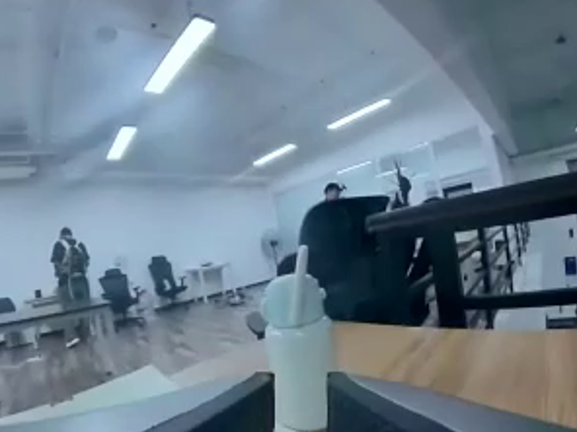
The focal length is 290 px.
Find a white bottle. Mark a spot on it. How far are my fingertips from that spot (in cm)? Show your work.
Where the fingertips would meet: at (284, 367), depth ≈ 10.7 cm
White bottle: at (299, 360), depth ≈ 30.5 cm
Forward = object depth - fingertip depth = 30.5 - 10.7 = 19.8 cm
Right of the fingertips ≈ 0.4 cm
Down from the fingertips ≈ 9.1 cm
Total distance = sqrt(forward^2 + right^2 + down^2) = sqrt(19.8^2 + 0.4^2 + 9.1^2) = 21.8 cm
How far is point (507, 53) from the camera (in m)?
3.013
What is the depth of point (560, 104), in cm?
394.9
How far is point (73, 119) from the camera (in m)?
3.350
